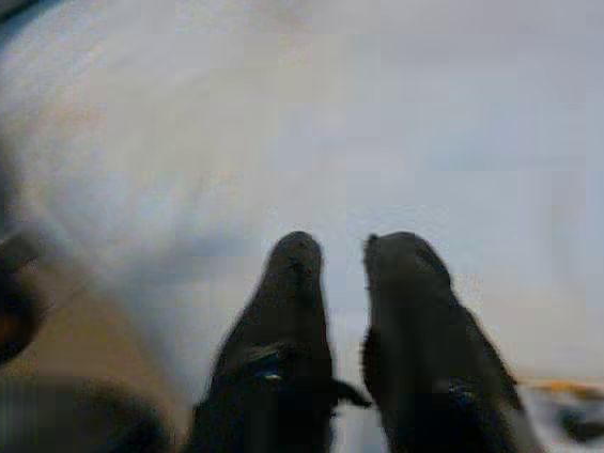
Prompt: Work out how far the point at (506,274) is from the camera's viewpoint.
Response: 20.6 centimeters

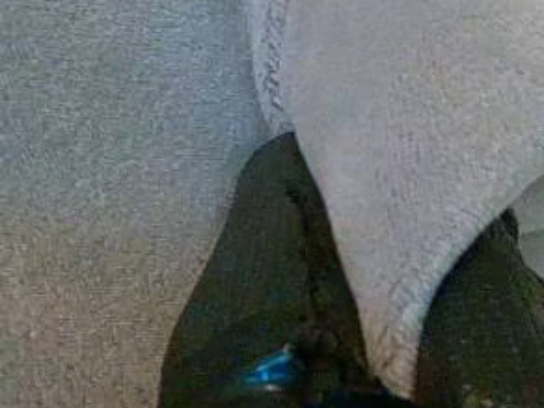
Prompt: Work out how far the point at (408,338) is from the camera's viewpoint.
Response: 6.4 centimeters

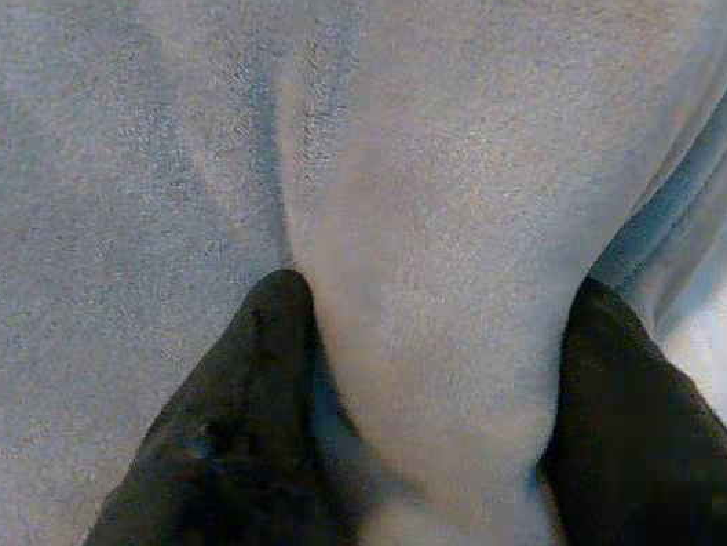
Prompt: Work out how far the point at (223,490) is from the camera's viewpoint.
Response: 6.2 centimeters

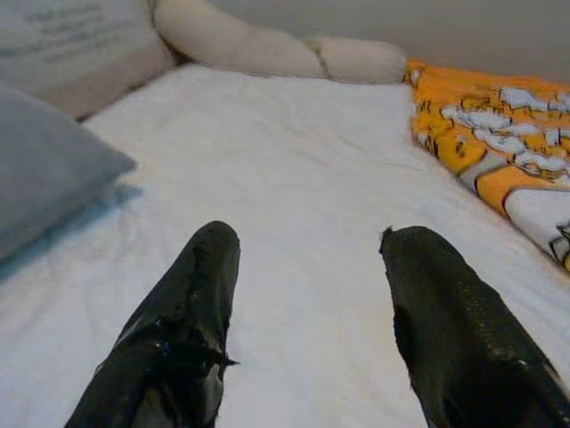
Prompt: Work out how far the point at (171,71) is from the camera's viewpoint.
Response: 95.5 centimeters

